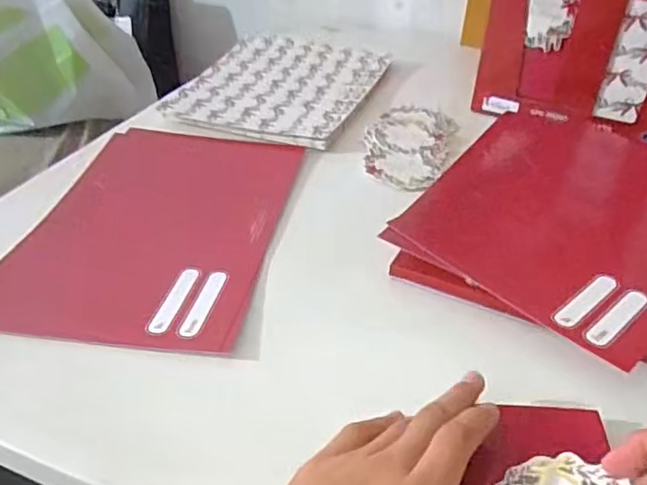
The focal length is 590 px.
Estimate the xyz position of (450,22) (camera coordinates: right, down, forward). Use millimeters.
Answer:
(174, -301, 808)

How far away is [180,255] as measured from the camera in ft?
1.383

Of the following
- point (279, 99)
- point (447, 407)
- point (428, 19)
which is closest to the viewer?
point (447, 407)

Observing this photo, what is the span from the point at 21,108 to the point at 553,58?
652 mm

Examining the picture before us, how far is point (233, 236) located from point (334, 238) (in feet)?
0.247

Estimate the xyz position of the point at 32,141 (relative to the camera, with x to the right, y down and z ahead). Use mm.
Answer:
(-368, -128, 748)

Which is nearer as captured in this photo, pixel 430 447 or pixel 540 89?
pixel 430 447

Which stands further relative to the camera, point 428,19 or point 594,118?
point 428,19

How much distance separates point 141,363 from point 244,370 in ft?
0.189

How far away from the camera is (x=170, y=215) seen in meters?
0.460

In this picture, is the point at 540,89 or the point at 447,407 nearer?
the point at 447,407

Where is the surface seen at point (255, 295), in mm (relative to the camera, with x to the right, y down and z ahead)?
(-44, 35, 387)

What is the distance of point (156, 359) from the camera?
1.109 feet

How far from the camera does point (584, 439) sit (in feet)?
0.977

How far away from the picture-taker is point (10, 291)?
14.85 inches

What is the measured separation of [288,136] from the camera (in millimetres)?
547

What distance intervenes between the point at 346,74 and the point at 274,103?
0.392 ft

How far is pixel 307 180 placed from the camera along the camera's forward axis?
49.5cm

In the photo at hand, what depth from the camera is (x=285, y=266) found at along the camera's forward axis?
16.17 inches

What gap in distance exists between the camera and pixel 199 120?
564 mm

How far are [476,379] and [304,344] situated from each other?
10.6cm

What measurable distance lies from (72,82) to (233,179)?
1.306 feet

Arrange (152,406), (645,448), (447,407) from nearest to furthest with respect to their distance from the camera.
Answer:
(645,448), (447,407), (152,406)
